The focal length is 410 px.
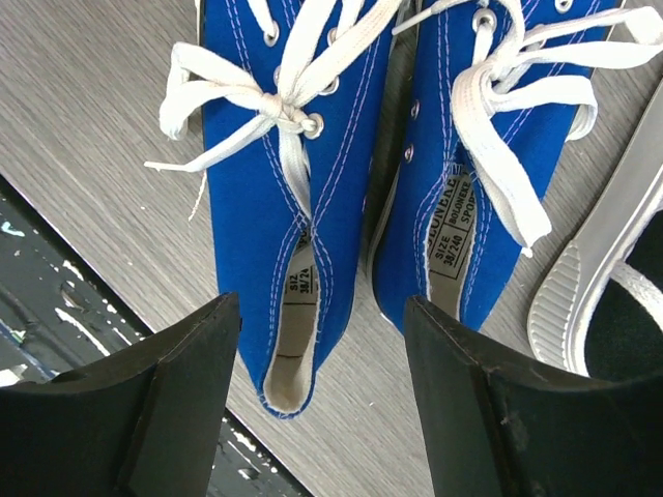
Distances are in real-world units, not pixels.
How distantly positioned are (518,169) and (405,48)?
93 mm

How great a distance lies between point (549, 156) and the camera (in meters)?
0.16

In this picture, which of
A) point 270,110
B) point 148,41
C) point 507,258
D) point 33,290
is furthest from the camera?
point 33,290

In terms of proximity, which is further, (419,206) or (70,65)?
(70,65)

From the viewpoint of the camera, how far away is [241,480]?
255 mm

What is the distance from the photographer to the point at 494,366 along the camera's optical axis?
0.262 feet

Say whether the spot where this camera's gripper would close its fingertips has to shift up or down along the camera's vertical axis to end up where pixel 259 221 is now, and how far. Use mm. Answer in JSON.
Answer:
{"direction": "up", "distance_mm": 32}

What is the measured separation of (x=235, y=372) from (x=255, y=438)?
46 millimetres

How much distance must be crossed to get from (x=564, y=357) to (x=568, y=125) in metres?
0.11

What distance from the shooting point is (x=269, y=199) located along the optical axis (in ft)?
0.58

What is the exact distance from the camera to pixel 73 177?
0.703ft

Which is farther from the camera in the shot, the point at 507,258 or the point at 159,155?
the point at 159,155

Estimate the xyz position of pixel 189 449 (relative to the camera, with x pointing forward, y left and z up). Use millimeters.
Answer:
(96, 33, -47)

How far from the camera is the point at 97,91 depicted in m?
0.20

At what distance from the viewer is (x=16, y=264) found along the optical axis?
226 millimetres

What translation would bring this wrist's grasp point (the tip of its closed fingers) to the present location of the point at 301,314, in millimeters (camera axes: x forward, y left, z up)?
(54, 10, -13)

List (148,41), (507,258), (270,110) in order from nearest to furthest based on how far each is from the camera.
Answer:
(270,110), (507,258), (148,41)

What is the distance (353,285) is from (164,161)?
118mm

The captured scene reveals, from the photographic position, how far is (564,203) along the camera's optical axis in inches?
8.16

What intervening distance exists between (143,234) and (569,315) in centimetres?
21.9

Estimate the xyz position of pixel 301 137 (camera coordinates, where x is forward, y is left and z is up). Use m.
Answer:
(0.158, 0.009, 0.045)

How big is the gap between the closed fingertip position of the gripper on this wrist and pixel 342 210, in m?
0.04

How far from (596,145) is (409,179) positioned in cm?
11.1

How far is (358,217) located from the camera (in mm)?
167

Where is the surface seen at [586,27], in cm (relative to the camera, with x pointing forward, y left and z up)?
(14.9, -9.7, 8.4)

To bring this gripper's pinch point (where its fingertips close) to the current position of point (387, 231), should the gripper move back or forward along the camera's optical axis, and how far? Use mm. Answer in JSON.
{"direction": "forward", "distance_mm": 30}
